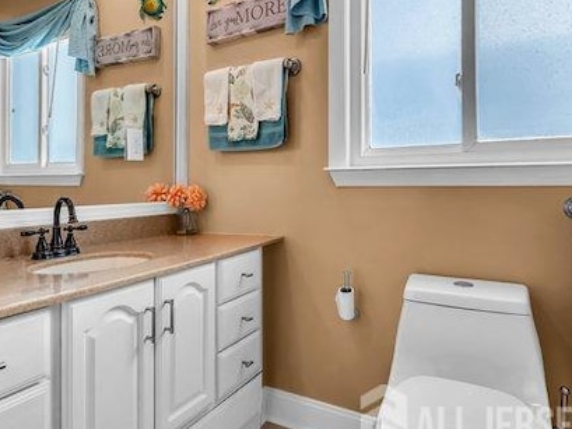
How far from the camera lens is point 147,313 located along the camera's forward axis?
3.98 feet

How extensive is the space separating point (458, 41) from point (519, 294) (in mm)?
949

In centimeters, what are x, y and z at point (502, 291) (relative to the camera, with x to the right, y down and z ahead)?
(70, 25, 143)

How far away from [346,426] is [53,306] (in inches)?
52.9

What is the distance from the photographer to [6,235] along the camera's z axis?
1345 millimetres

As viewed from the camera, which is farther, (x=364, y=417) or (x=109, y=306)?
(x=364, y=417)

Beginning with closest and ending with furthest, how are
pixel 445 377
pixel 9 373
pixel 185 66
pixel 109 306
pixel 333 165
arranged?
pixel 9 373, pixel 109 306, pixel 445 377, pixel 333 165, pixel 185 66

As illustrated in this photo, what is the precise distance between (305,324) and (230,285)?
18.7 inches

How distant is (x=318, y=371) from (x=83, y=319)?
3.80ft

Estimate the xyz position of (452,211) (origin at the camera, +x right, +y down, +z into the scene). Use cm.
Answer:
(61, -2, 159)

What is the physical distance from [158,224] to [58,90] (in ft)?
2.48

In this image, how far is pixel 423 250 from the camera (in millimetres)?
1646

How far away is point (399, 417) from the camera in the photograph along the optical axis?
3.90 feet

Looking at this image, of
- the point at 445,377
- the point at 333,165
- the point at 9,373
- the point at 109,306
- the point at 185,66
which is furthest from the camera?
the point at 185,66

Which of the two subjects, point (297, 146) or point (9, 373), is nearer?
point (9, 373)

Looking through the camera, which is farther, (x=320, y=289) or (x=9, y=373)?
(x=320, y=289)

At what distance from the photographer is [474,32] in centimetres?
157

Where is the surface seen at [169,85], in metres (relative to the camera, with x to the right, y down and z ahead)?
(-0.60, -0.66, 2.01)

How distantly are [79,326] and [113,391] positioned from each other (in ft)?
0.79

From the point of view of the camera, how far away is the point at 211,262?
1.47 metres

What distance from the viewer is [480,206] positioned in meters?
1.55

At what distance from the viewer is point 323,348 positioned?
1.86 meters

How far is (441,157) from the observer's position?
1.63m
